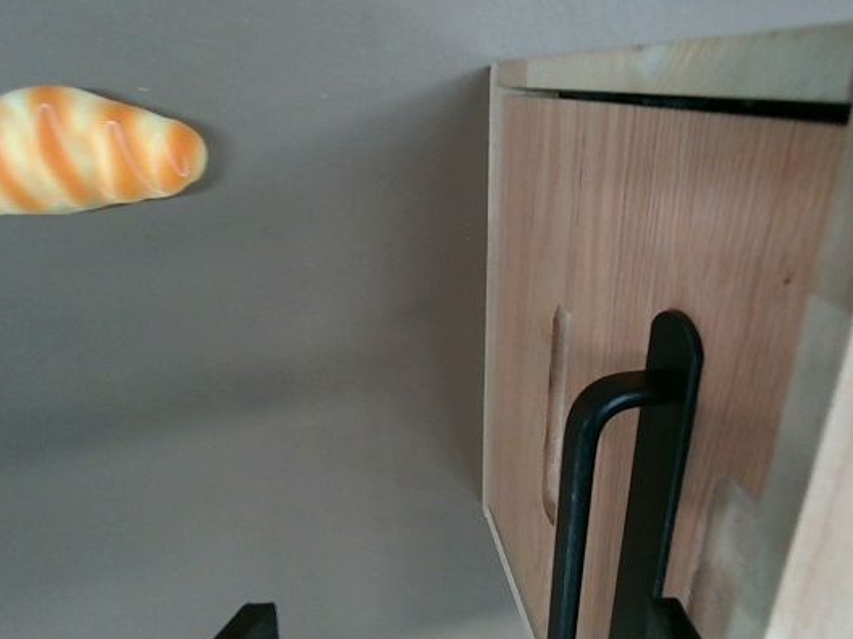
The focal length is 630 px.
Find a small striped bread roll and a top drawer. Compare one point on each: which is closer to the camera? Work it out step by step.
Small striped bread roll: pixel (84, 147), depth ≈ 32.4 cm
Top drawer: pixel (743, 273), depth ≈ 16.0 cm
Compare the depths: 16.0 < 32.4
Closer: top drawer
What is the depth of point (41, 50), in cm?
32.9
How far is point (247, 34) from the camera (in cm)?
34.9
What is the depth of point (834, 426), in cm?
13.1
